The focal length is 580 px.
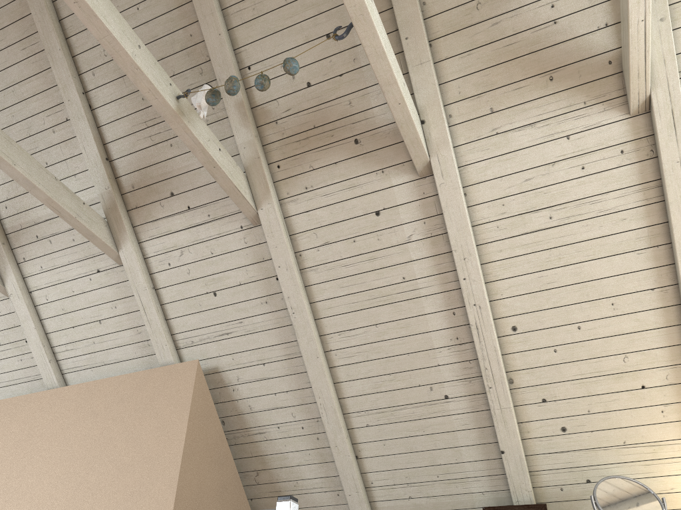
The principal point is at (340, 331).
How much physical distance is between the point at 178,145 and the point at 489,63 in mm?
1061

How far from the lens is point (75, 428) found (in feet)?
7.49

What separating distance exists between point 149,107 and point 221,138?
29 centimetres

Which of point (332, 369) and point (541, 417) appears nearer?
point (541, 417)

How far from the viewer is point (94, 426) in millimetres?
2245

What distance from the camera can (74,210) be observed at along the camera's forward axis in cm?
202

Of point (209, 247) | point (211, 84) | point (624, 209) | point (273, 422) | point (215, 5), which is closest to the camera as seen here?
point (624, 209)

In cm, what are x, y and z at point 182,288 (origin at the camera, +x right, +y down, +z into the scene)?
(-59, -16, 220)

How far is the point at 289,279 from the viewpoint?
2012mm

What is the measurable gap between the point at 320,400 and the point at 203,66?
3.94 feet

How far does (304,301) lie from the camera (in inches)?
79.5

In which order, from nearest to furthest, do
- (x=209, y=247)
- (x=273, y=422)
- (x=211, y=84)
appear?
1. (x=211, y=84)
2. (x=209, y=247)
3. (x=273, y=422)

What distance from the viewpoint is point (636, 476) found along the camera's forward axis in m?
1.89

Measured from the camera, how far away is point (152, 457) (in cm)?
205

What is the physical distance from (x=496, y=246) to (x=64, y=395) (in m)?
1.80

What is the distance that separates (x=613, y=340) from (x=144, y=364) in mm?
1724

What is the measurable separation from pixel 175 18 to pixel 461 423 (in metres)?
1.65

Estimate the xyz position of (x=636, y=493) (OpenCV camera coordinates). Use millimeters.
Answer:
(884, 485, 1748)

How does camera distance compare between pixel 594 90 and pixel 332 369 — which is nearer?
pixel 594 90

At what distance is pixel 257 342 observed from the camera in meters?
2.17

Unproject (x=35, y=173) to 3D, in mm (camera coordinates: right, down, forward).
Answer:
(-990, -511, 1898)

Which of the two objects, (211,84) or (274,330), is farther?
(274,330)

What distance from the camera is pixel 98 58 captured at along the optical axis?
2.03 meters
